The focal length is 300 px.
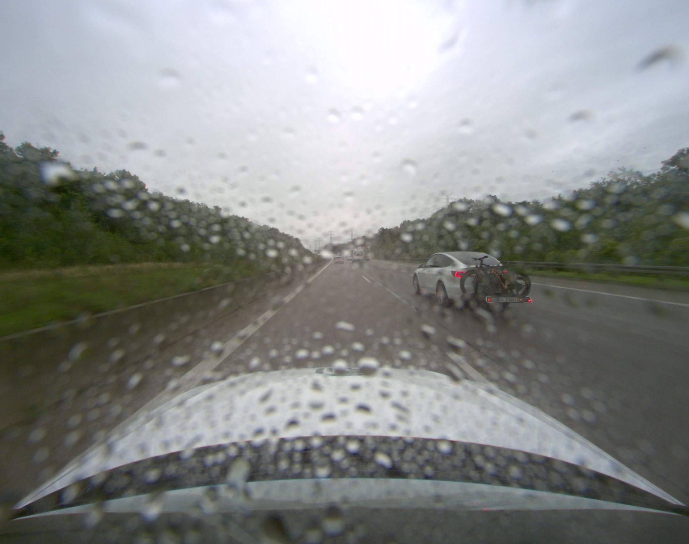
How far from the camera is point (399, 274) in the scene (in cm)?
2301

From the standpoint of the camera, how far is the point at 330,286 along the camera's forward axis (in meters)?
14.7

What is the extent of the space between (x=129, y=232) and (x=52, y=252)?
2298 cm

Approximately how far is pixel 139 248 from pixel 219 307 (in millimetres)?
54851

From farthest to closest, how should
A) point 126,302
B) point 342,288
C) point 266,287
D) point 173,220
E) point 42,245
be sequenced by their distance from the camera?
1. point 173,220
2. point 42,245
3. point 342,288
4. point 266,287
5. point 126,302

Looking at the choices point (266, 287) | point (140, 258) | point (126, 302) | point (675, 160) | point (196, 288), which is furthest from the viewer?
point (675, 160)

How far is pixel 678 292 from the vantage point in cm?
1051

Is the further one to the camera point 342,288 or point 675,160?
point 675,160

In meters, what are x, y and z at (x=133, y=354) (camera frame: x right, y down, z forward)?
(-3.07, 1.17, 4.34)

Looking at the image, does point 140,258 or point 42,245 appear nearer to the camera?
point 42,245

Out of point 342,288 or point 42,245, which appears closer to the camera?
point 342,288

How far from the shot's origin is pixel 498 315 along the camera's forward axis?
6.67m

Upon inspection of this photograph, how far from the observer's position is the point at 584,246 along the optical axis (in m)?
23.6

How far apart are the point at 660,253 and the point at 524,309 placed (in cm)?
1726

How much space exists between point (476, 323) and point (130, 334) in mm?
6467

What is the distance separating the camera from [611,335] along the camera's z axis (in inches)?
219

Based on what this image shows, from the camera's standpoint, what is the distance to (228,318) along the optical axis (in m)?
7.51

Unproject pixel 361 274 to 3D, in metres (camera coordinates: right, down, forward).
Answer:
(1.32, 0.13, 24.28)

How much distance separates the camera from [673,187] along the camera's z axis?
3994 cm

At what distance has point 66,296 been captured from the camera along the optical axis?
4096mm

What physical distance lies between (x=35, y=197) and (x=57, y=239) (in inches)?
452

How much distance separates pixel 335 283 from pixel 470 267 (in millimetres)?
10193

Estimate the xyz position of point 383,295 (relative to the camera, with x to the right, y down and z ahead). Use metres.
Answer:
(1.40, 0.85, 11.17)
